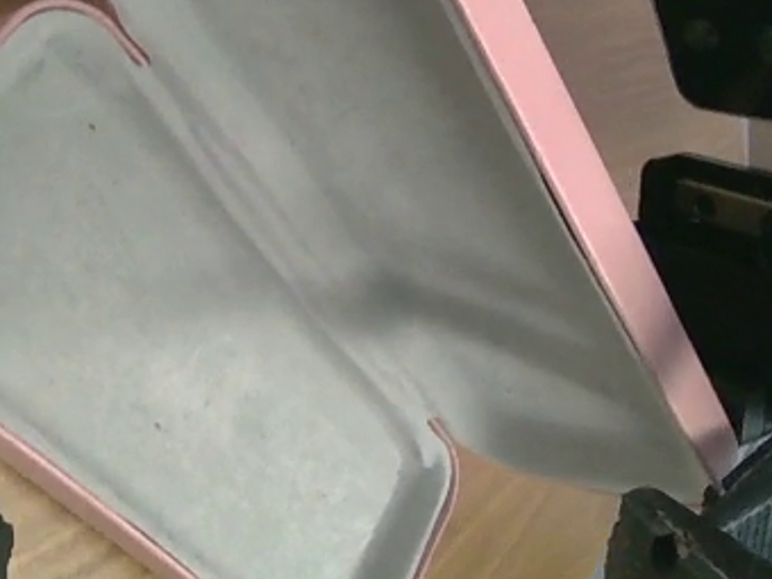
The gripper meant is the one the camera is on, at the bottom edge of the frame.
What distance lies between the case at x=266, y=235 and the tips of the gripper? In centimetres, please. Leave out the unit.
11.0
